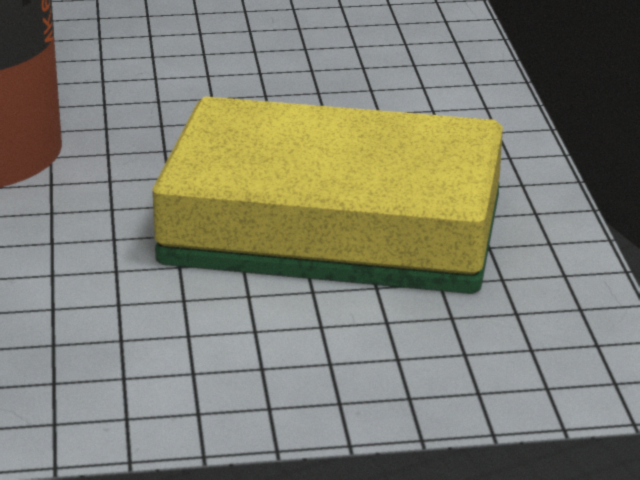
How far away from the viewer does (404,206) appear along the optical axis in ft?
1.727

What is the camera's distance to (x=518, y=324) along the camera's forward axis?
1.714 feet

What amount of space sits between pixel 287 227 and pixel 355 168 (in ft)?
0.094

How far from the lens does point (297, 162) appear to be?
54.9 cm

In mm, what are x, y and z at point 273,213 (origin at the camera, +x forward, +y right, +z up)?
(533, -13, 8)

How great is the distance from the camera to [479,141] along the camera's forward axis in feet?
1.840

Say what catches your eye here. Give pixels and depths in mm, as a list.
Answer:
- sponge [330,194]: 532 mm

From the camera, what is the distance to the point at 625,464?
468 mm

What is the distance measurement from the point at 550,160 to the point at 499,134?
4.5cm

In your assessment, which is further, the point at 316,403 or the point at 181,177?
the point at 181,177

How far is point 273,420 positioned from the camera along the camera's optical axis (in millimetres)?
482

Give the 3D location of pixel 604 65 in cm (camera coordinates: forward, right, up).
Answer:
(260.5, 39.7, 24.4)

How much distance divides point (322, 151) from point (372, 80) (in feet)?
0.360

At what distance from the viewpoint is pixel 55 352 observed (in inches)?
20.04

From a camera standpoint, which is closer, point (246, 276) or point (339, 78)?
point (246, 276)

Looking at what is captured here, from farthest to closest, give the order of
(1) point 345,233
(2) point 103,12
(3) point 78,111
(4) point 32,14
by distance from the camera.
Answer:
(2) point 103,12, (3) point 78,111, (4) point 32,14, (1) point 345,233

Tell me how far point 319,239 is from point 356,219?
0.043 ft

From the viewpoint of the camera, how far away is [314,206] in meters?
0.529
